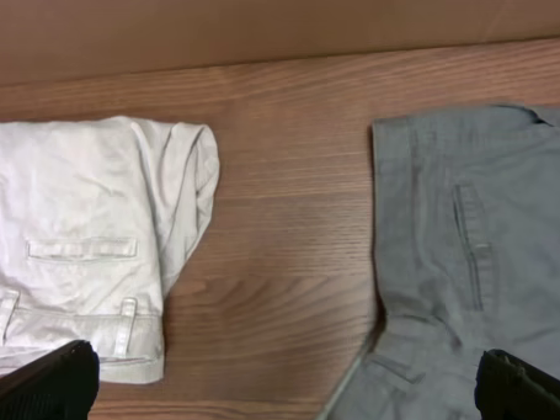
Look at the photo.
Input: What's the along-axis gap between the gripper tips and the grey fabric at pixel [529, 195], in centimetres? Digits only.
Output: 32.0
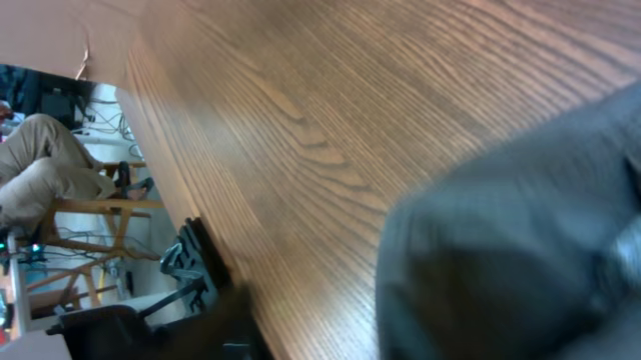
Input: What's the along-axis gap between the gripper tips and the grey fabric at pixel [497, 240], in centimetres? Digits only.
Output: 8.8
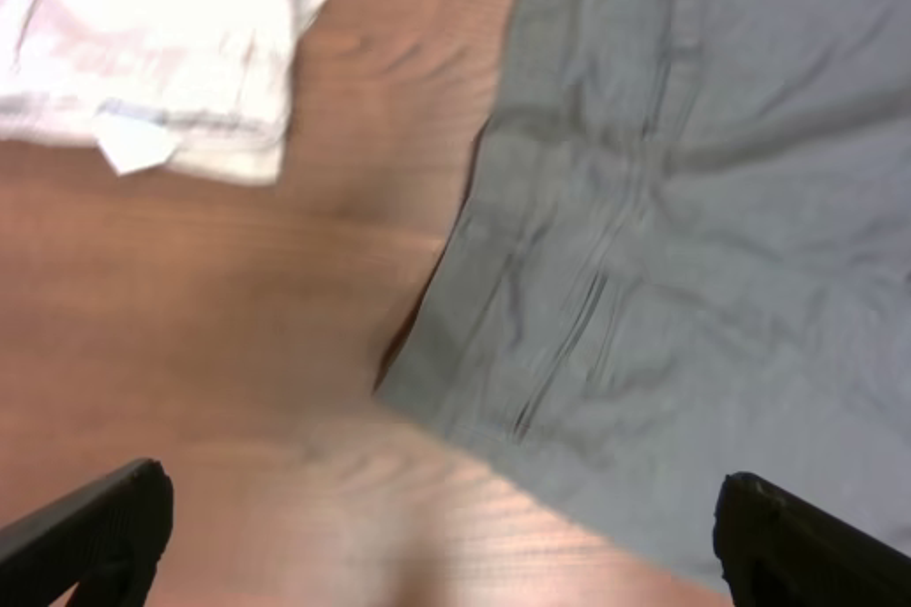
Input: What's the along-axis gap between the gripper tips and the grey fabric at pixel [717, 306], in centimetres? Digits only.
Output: 27.7
